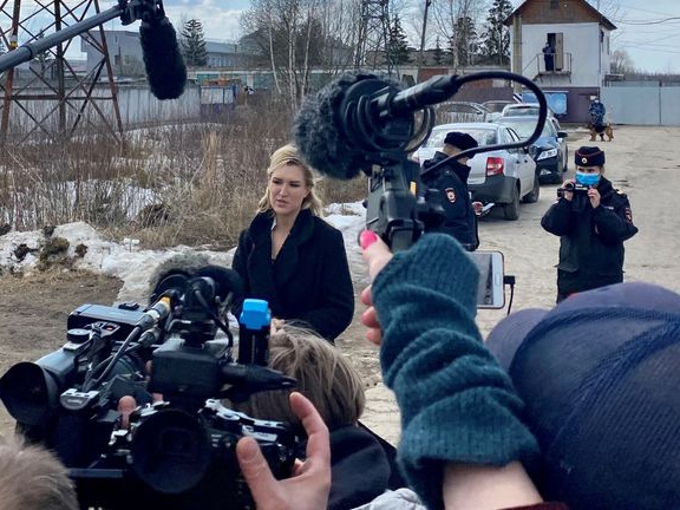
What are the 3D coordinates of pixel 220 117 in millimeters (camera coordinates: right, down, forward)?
(-2221, -2549, 18652)

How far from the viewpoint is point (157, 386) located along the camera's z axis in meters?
1.74

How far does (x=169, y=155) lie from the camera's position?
15.6 meters

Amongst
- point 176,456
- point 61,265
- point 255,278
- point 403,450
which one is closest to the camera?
point 403,450

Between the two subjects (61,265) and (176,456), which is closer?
(176,456)

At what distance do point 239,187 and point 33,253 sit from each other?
380 centimetres

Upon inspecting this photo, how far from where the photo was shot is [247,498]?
1789 mm

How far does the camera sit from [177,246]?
12725 mm

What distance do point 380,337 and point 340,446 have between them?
3.32 feet

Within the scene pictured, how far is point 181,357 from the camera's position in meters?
1.75

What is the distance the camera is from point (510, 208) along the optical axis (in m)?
16.4

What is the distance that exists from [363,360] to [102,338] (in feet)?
19.5

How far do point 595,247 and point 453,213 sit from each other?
1.01m

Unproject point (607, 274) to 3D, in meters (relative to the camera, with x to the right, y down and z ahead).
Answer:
(1.75, 0.13, 6.64)

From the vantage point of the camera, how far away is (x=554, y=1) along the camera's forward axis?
2856 inches

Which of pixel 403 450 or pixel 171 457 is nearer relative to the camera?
pixel 403 450

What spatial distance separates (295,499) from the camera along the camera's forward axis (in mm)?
1769

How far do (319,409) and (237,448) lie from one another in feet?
2.48

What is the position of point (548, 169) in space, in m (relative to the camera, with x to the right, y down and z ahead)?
(4.61, -1.90, 22.49)

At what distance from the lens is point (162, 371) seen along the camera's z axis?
5.72 feet

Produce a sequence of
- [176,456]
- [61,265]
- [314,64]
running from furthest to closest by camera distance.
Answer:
[314,64] > [61,265] > [176,456]

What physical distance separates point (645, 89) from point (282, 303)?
200ft
